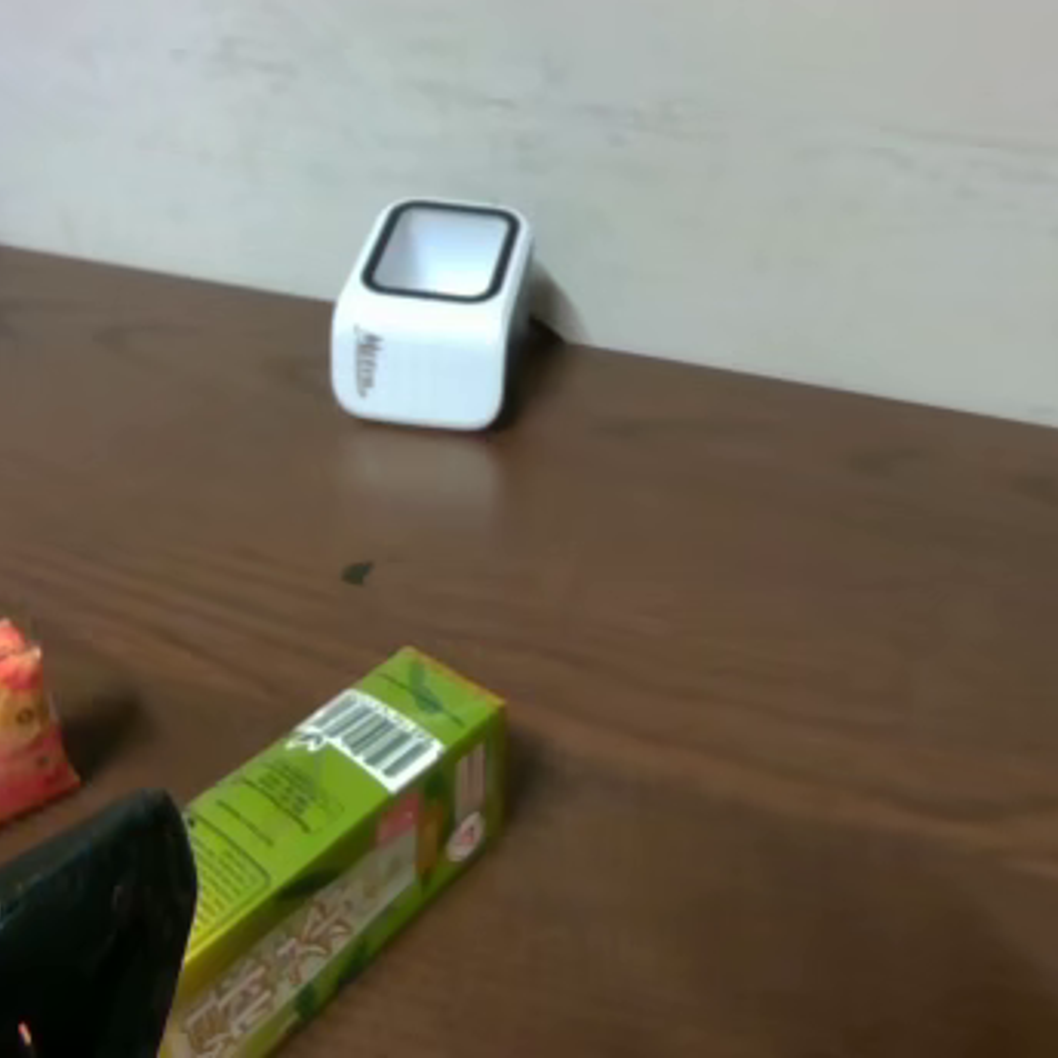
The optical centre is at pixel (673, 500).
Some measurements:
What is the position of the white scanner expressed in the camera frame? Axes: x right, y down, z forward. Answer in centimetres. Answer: (-11.8, -10.1, 48.7)
